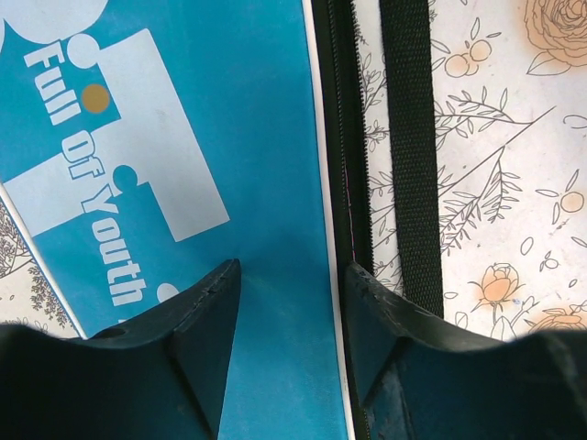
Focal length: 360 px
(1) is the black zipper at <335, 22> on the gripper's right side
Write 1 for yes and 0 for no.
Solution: 1
